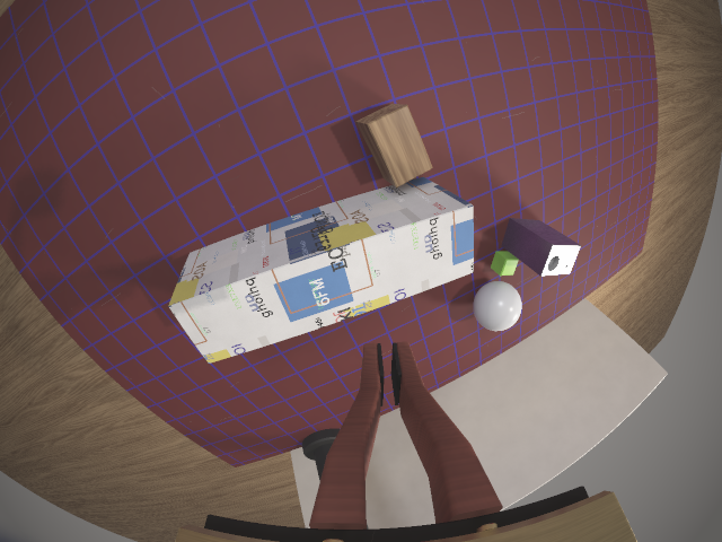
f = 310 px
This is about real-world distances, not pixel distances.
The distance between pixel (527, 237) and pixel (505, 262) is 4 cm.
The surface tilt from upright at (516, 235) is 0°.
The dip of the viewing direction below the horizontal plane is 56°.
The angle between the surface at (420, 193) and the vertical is 0°.
